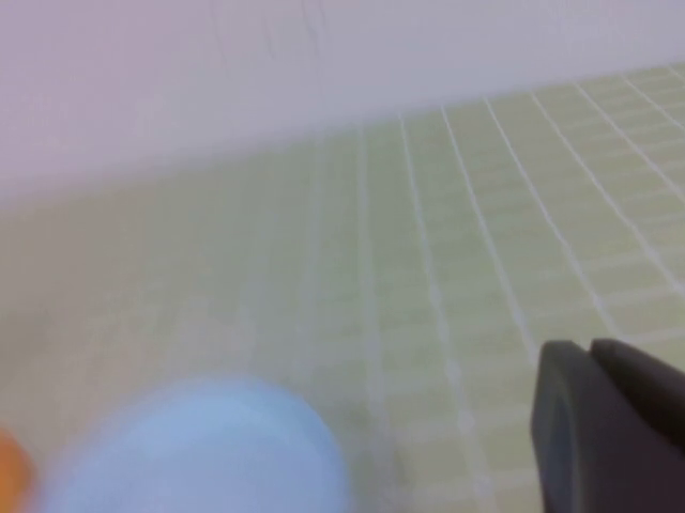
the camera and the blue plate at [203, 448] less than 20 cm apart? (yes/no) No
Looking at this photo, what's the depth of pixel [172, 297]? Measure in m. 0.53 m
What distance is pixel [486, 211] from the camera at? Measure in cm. 53 cm
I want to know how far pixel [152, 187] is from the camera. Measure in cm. 71 cm
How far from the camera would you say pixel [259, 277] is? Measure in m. 0.52 m
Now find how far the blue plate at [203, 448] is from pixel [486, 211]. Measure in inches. 12 in
